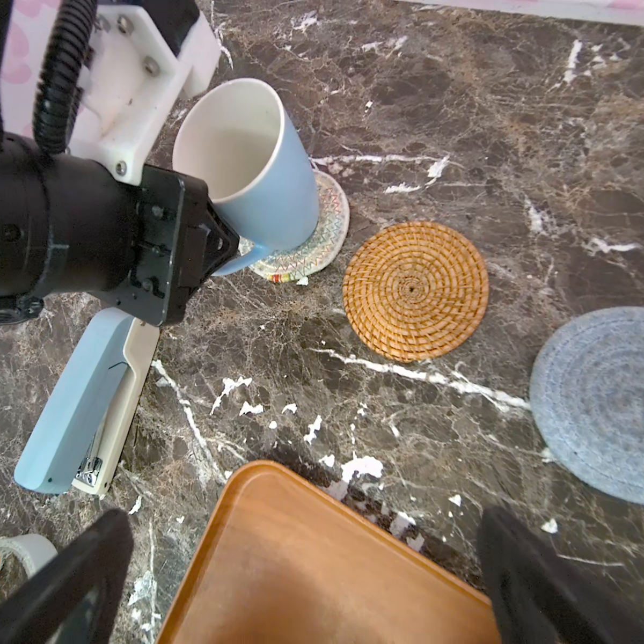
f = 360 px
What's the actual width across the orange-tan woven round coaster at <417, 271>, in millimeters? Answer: Approximately 105 millimeters.
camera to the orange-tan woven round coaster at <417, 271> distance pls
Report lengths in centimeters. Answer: 27.9 centimeters, roughly.
